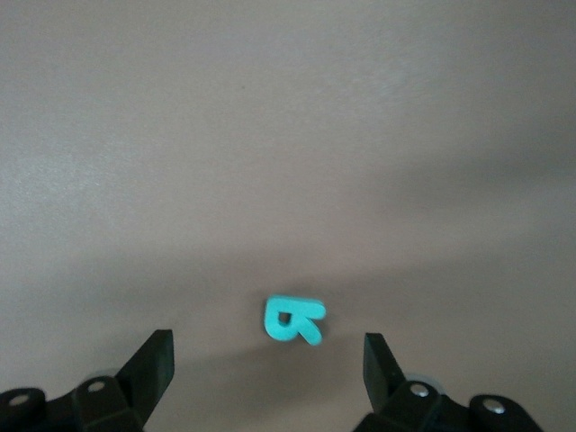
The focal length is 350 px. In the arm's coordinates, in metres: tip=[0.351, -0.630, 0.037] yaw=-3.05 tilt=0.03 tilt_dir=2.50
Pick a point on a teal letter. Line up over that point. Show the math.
Teal letter: pixel (292, 319)
Where the gripper would land: (271, 320)
Error right in the image: about 0.012 m
Error up in the image: about 0.001 m
Image right, in the arm's axes = (cos(yaw), sin(yaw)) = (cos(-3.05), sin(-3.05)) = (-0.996, -0.091)
Image up, in the arm's axes = (-sin(yaw), cos(yaw)) = (0.091, -0.996)
Move = error right * image right + error up * image up = 0.012 * (-0.996, -0.091) + 0.001 * (0.091, -0.996) = (-0.012, -0.002) m
Target = tip + move = (0.351, -0.630) + (-0.012, -0.002) = (0.339, -0.632) m
Distance to move = sqrt((-0.012)^2 + (-0.002)^2) = 0.012 m
Lined up to begin with (within 0.02 m)? 0.012 < 0.02, so yes
